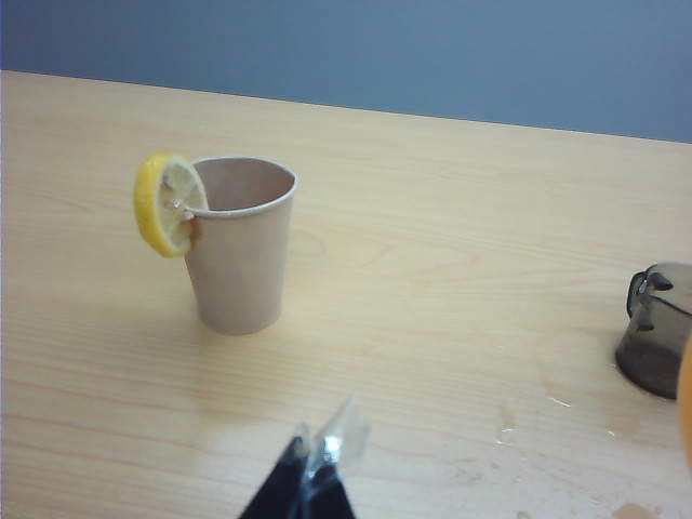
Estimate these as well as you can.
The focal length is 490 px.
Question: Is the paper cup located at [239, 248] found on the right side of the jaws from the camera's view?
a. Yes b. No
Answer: b. No

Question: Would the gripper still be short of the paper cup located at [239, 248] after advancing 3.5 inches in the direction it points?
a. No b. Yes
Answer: b. Yes

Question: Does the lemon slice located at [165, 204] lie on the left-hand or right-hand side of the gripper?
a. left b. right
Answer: a. left

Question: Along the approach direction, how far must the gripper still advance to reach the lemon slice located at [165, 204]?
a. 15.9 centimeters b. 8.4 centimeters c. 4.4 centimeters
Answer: a. 15.9 centimeters

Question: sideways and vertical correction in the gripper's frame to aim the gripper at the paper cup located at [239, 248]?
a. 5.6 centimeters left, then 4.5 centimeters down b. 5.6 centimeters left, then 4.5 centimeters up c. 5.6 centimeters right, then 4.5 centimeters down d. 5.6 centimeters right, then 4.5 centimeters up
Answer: a. 5.6 centimeters left, then 4.5 centimeters down

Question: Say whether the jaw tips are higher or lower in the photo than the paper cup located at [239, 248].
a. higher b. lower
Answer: b. lower

